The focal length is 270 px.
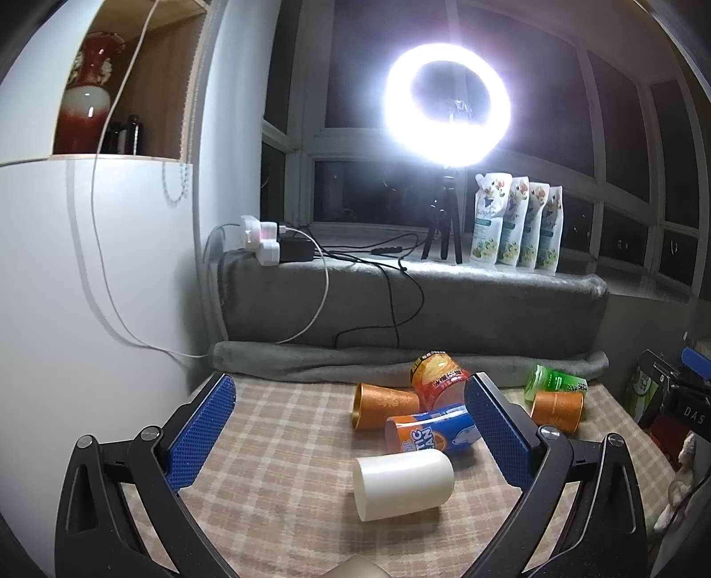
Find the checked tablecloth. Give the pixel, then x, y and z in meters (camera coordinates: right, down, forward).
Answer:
(276,480), at (-0.086, 0.216, 0.258)

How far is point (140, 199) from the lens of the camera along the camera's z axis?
297 millimetres

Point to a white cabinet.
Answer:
[89,289]

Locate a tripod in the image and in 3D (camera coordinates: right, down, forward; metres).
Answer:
[447, 116], at (0.197, -0.364, 0.443)

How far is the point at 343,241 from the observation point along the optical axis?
39.85 inches

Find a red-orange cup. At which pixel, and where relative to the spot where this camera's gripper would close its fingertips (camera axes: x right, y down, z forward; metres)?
(438,383), offset (0.122, 0.085, 0.220)

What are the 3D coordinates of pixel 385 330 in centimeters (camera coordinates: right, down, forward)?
(6.1, 5.9, 46.8)

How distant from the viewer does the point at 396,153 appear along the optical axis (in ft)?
3.411

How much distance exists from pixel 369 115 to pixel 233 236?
2.793ft

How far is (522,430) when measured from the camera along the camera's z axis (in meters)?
0.064

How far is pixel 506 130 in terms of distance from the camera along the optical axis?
16.41 inches

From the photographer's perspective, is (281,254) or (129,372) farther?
(281,254)

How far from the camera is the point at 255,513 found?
0.687ft

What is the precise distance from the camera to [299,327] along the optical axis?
48.6 centimetres

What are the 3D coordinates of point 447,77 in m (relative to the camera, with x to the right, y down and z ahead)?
(0.209, -0.470, 0.422)

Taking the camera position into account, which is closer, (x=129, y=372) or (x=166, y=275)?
(x=129, y=372)

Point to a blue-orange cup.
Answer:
(431, 434)

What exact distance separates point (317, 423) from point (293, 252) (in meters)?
0.280

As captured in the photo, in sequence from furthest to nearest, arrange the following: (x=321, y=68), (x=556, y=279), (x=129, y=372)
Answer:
(x=321, y=68), (x=556, y=279), (x=129, y=372)

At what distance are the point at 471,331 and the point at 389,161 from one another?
89.5cm

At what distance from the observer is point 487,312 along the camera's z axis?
0.442 metres

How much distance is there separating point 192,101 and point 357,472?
0.628 meters

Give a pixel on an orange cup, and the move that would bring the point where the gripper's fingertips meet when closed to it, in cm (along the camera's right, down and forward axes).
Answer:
[385, 405], offset (4.5, 10.6, 20.0)
